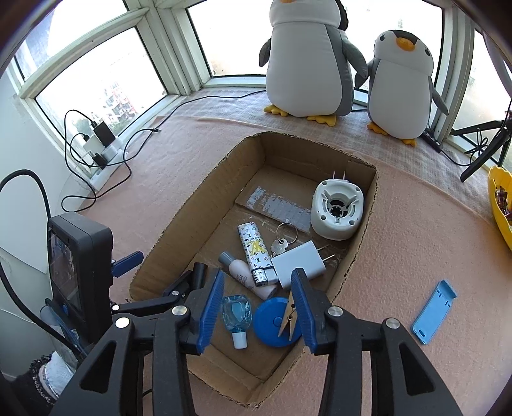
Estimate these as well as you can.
[INFO] grip width for the patterned lighter: 0.023 meters
[INFO] real distance the blue disc located at (272, 323) to the white charger located at (301, 262): 0.065 meters
[INFO] distance the wooden clothespin located at (288, 317) to the patterned lighter located at (254, 253): 0.075 meters
[INFO] the wooden clothespin camera range: 0.157 meters
[INFO] far object the blue disc vs the open cardboard box: The open cardboard box
